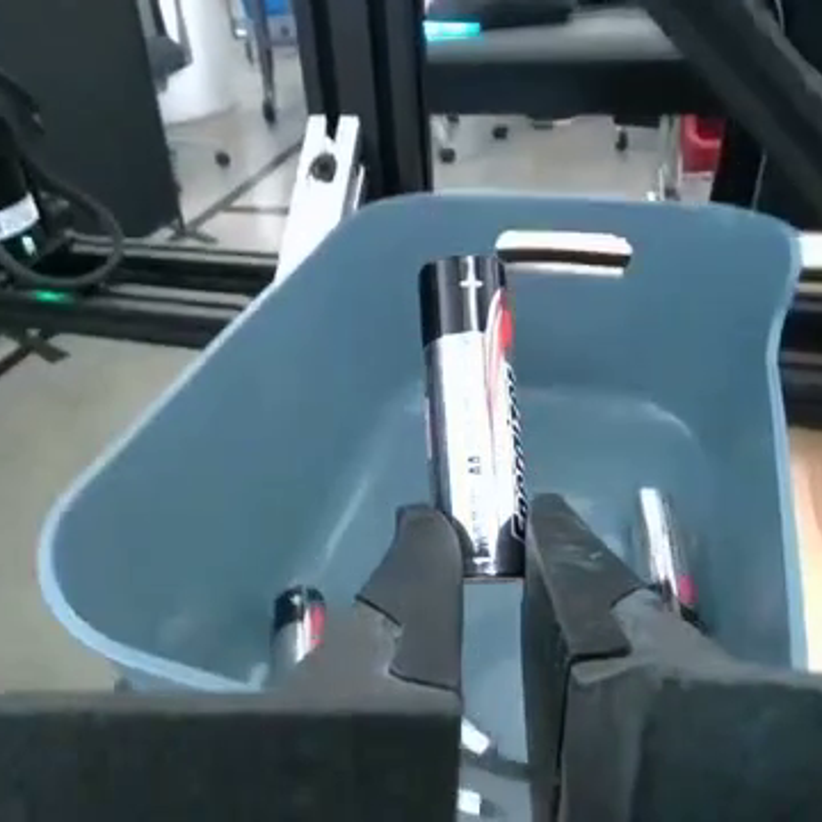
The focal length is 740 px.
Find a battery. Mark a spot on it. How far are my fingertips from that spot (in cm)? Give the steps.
Where the fingertips would meet: at (451, 541), depth ≈ 10.9 cm
Battery: at (473, 423), depth ≈ 10.9 cm
Forward = object depth - fingertip depth = 10.9 - 10.9 = 0.0 cm
Right of the fingertips ≈ 0.3 cm
Down from the fingertips ≈ -1.7 cm
Straight-line distance = √(forward² + right² + down²) = √(0.0² + 0.3² + (-1.7)²) = 1.7 cm
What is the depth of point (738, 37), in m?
0.207
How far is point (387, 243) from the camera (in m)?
0.262
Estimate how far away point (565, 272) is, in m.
0.263
